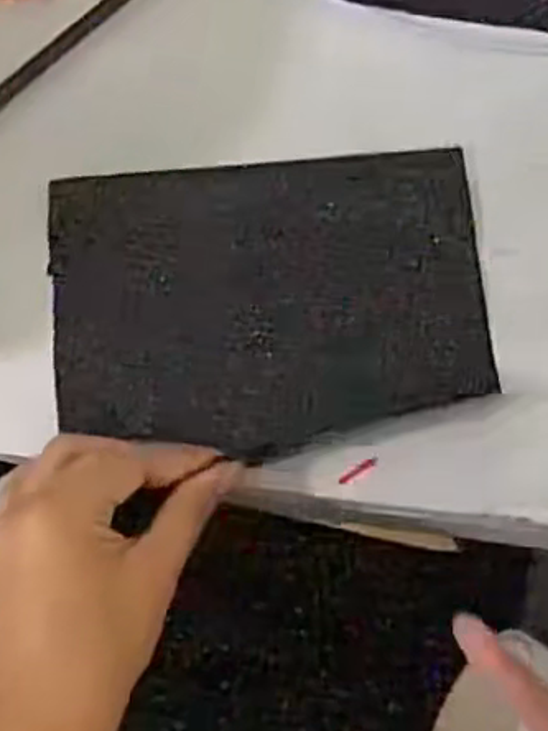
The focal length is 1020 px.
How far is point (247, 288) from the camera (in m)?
0.458
